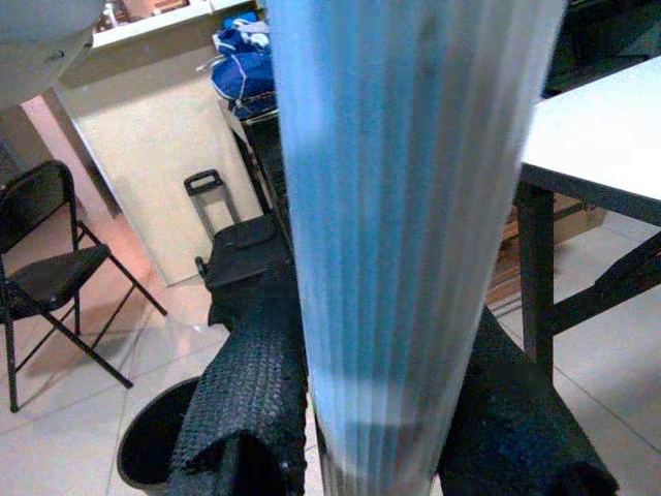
What's the depth of the surface at (x=369, y=470) in this frame?
Answer: About 6.7 centimetres
Tell me the distance from the camera to the surface at (x=459, y=389).
Answer: About 6.2 centimetres
What is the direct line distance between the surface at (x=620, y=409) and the surface at (x=491, y=367)?
Answer: About 98.7 centimetres
Of the surface at (x=464, y=61) and the surface at (x=620, y=409), which is a longer way from the camera?
Answer: The surface at (x=620, y=409)
2.8 centimetres: is the surface at (x=491, y=367) farther than that from the camera? Reply YES or NO.
Answer: YES
Guess how far the surface at (x=541, y=306) is from the lens.
Answer: About 48.2 centimetres
What's the 3D distance the surface at (x=459, y=389) to the surface at (x=464, y=61)?
Answer: About 4.6 centimetres
